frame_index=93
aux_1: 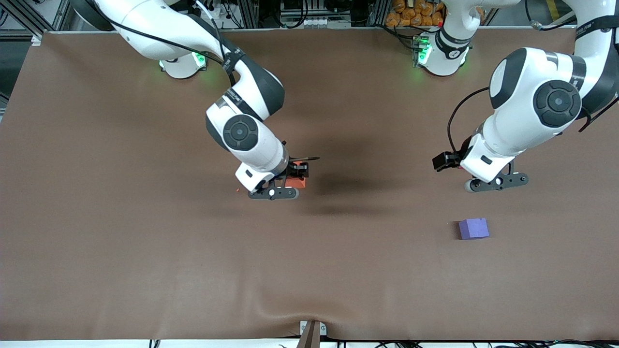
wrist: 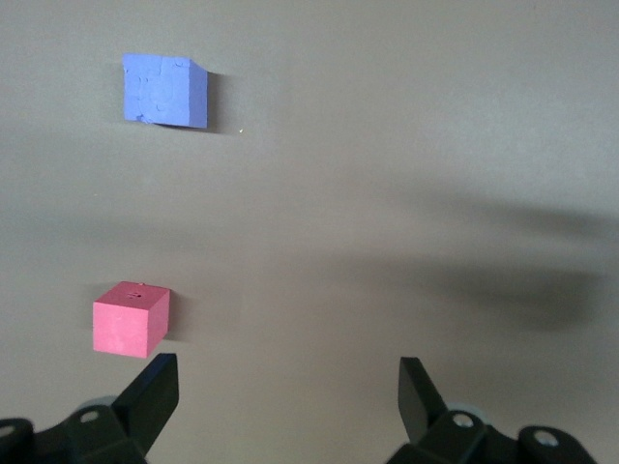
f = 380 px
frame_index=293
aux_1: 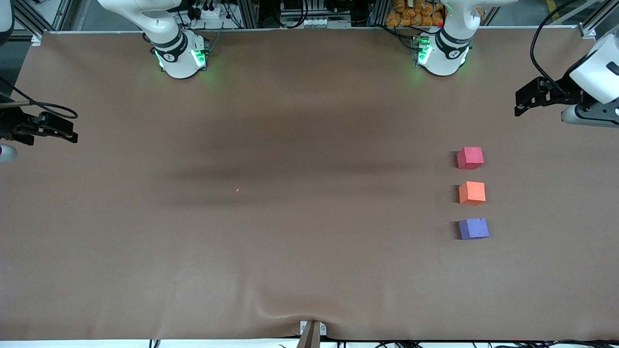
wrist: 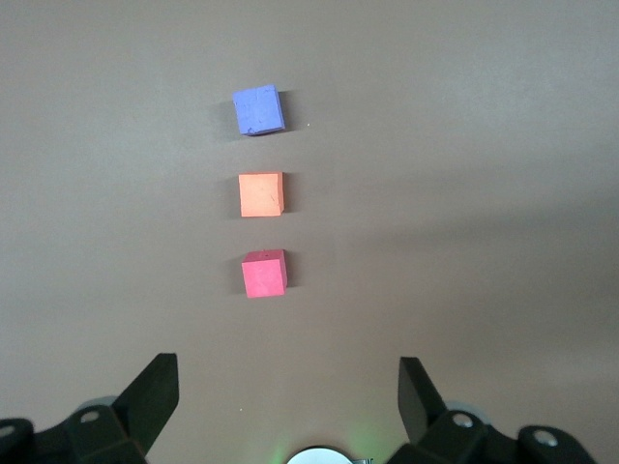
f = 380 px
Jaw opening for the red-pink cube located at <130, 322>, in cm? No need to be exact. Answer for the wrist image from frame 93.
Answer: 9 cm
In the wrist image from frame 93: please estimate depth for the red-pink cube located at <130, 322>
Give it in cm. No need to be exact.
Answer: 40 cm
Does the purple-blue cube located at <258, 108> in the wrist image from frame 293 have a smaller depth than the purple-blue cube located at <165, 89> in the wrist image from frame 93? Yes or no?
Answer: no
